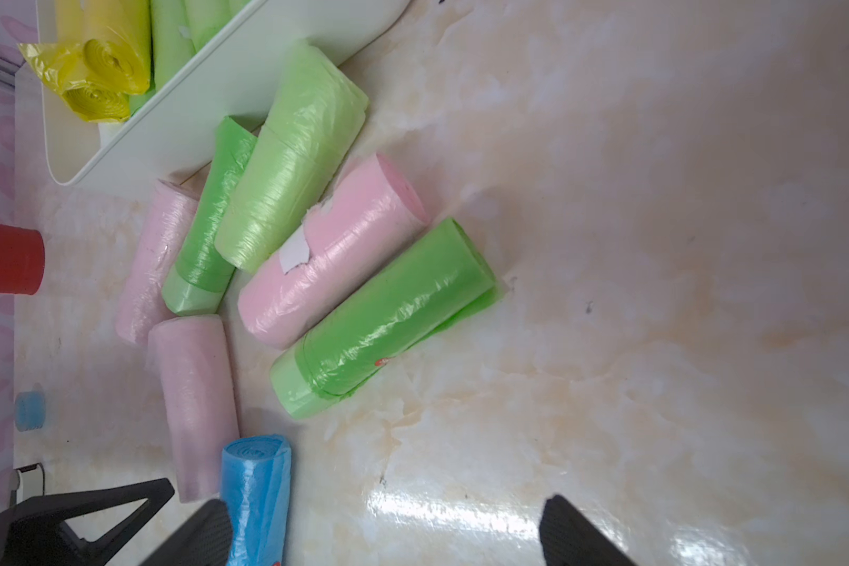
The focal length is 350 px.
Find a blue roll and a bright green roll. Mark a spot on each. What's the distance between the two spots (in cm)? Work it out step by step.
Blue roll: pixel (258, 457), depth ≈ 25.0 cm
Bright green roll: pixel (199, 277), depth ≈ 28.4 cm
Difference across the image ≈ 13.5 cm
Depth difference = 28.4 - 25.0 = 3.4 cm
Straight-line distance = sqrt(difference across the image^2 + depth difference^2) = sqrt(13.5^2 + 3.4^2) = 13.9 cm
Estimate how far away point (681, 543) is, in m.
0.16
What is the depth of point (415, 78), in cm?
23.1
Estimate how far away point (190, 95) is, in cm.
23.9
